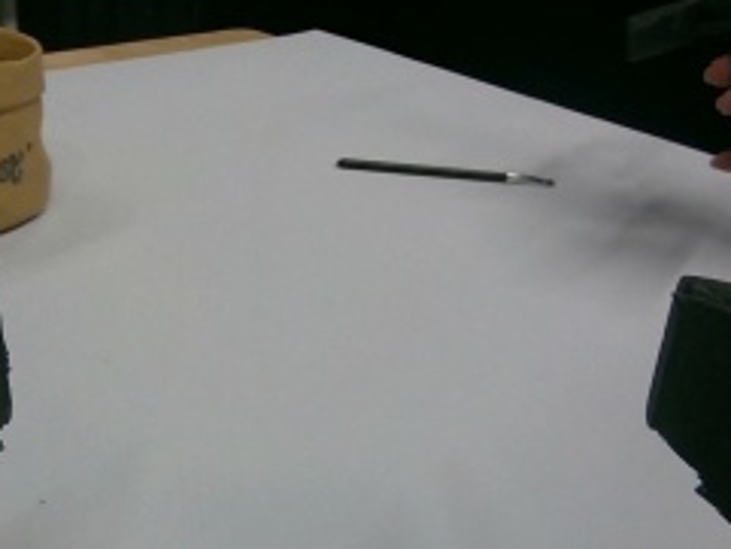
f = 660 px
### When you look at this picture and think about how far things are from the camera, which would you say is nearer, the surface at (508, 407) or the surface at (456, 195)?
The surface at (508, 407).

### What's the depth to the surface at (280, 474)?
199 millimeters.

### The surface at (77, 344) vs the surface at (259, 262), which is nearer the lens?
The surface at (77, 344).

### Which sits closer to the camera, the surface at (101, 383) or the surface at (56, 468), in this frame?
The surface at (56, 468).

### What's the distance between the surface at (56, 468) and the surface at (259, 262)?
142 millimeters.

